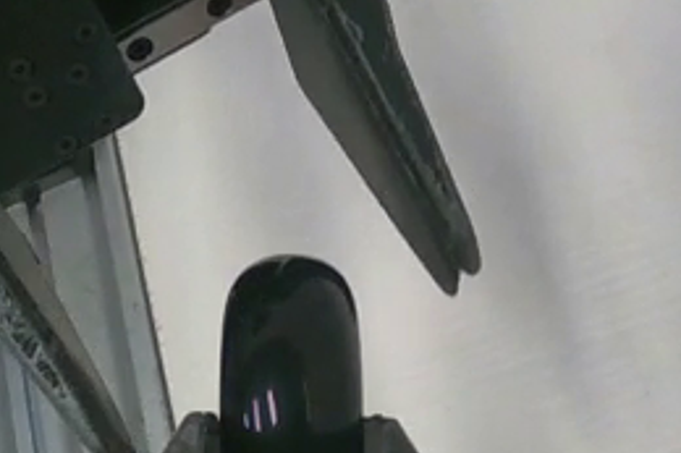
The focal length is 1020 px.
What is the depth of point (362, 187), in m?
0.399
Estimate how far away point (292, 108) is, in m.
0.419
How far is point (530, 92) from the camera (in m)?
0.383
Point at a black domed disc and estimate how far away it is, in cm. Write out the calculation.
Pixel: (289, 326)
Endpoints: (221, 417), (360, 417)
Apparent size = 360 − 221 = 139 px
Real size ≈ 1.9 cm
Depth = focal length × real size / apparent size = 1020 × 1.9 / 139 = 13.9 cm
